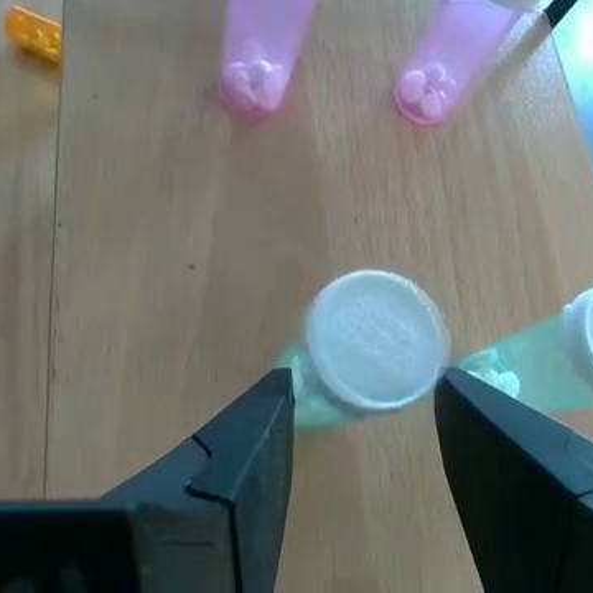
Suppose the white cap seen at 374,330 and the pink bottle seen at 473,23 traded spots. Would the white cap seen at 374,330 then be nearer the camera than the pink bottle seen at 473,23?
a. yes
b. no
=> b.
The white cap seen at 374,330 is not as close as the pink bottle seen at 473,23 to which side edge of the photo, right or left?
a. left
b. right
=> b.
Turn the photo upside down with a half-turn. Is the white cap seen at 374,330 then to the left or right of the pink bottle seen at 473,23?
a. left
b. right
=> b.
Suppose the lens is sharp at the distance of the pink bottle seen at 473,23. Is the white cap seen at 374,330 blurry from being in front of the focus or behind the focus?
a. in front of the focus
b. behind the focus
=> a.
